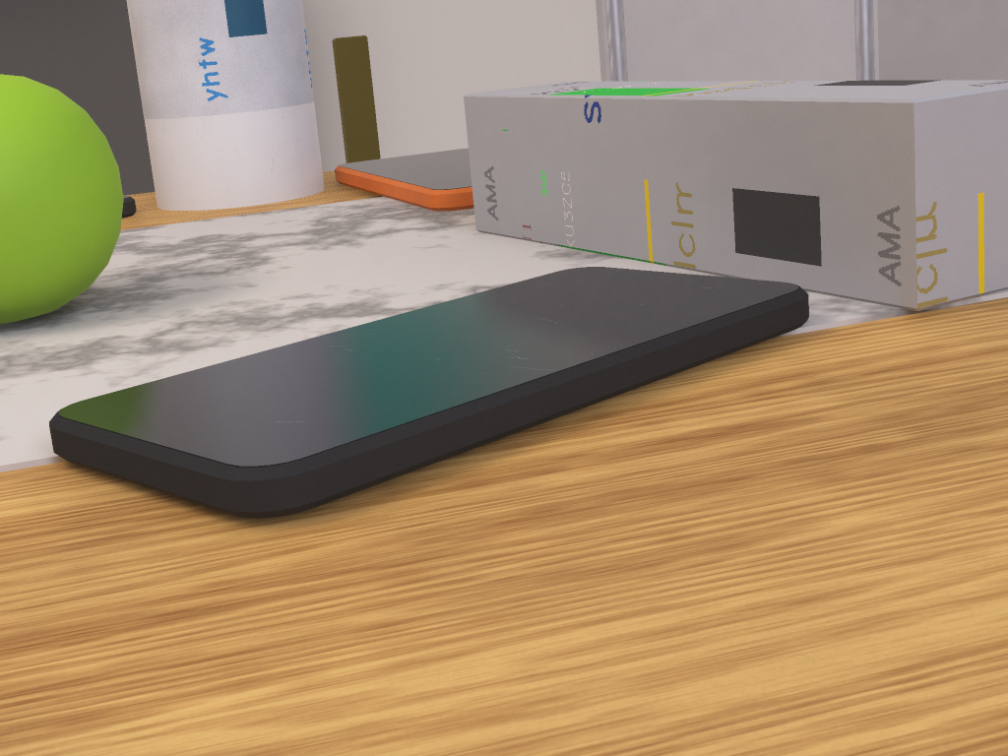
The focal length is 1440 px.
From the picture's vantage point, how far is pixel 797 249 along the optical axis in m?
0.343

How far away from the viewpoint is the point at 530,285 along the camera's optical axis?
1.111ft

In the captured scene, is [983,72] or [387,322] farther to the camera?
[983,72]

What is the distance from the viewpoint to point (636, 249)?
40.3 centimetres

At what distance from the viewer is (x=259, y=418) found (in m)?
0.244

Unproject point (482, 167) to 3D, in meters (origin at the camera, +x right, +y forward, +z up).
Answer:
(-0.007, 0.471, 0.069)

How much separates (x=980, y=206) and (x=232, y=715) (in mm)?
221

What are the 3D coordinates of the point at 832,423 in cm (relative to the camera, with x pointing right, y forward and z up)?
(5.6, 24.5, -0.8)

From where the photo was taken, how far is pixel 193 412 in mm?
252

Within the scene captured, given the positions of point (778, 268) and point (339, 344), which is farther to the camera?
point (778, 268)

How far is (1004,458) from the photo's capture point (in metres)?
0.220

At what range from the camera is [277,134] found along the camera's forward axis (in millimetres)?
624

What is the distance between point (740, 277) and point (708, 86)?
6.7 cm

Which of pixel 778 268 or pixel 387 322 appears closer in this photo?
pixel 387 322

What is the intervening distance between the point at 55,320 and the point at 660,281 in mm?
172

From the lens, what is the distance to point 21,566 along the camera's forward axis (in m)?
0.212

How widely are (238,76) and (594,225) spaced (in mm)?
251
